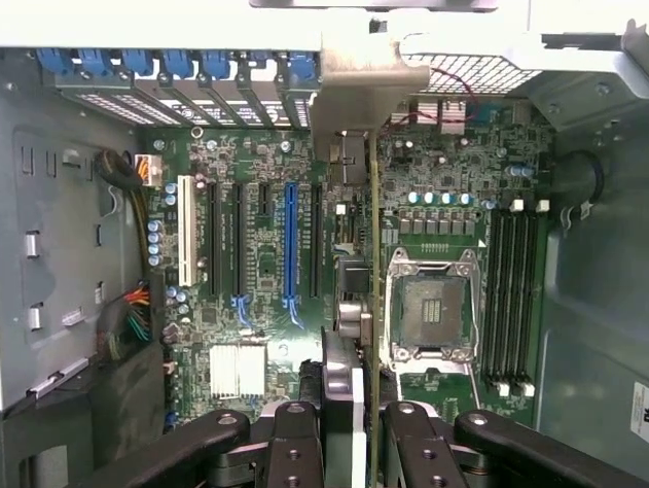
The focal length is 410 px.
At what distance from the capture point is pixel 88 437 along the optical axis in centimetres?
21.8

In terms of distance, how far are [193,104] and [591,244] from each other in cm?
27.8

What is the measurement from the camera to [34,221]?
20.7cm

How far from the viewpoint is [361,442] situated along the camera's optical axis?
112mm

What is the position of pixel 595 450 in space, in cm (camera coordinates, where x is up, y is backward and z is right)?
(-13.5, -26.1, 17.7)

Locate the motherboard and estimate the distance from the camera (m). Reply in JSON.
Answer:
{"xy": [262, 255], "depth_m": 0.326}

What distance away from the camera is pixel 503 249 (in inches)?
12.76

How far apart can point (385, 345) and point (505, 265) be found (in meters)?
0.116

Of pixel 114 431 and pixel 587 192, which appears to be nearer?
pixel 114 431

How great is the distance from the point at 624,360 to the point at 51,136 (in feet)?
1.149

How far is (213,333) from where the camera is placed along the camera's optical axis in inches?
13.00

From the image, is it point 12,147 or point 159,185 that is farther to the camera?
point 159,185

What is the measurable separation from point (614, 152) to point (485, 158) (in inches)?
3.47

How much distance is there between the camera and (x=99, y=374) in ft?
0.787

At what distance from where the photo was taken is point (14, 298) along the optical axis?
19.5 cm

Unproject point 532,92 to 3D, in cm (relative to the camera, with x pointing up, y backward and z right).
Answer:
(9.6, -25.7, 13.2)

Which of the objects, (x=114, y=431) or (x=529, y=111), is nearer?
(x=114, y=431)

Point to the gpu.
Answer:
[356, 100]

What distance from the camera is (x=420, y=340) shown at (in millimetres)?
330
